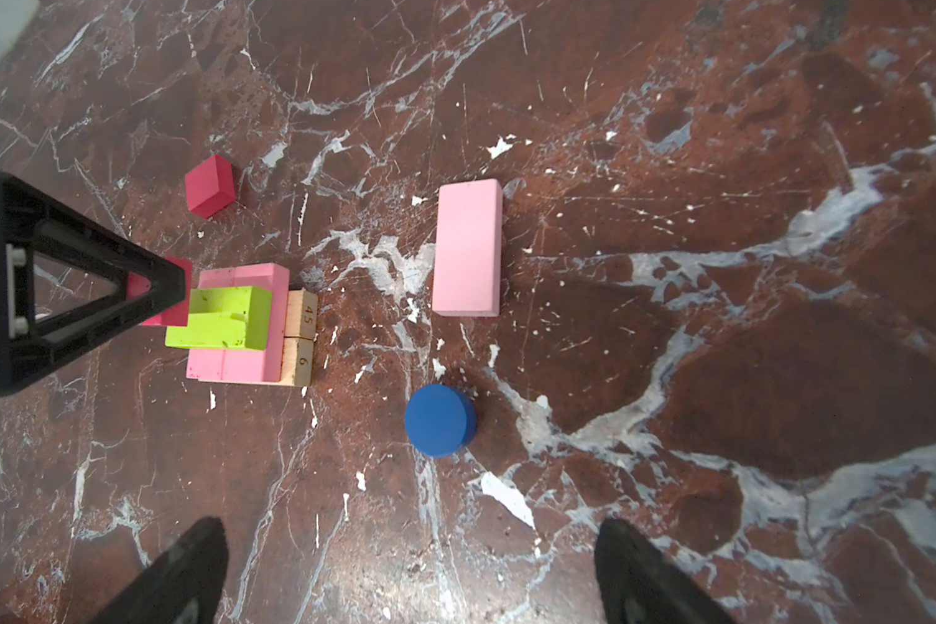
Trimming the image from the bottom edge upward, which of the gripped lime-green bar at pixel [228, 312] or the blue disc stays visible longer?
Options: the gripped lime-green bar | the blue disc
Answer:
the gripped lime-green bar
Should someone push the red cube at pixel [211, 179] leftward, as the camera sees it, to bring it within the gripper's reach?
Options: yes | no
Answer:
no
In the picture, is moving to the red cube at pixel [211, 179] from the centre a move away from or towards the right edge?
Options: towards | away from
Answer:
away from
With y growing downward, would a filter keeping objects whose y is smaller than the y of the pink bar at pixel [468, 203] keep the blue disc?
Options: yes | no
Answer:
no
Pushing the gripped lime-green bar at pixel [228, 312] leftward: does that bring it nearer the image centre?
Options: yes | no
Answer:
no
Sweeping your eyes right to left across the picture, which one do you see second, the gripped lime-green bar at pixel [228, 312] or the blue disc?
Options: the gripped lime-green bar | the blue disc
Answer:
the gripped lime-green bar
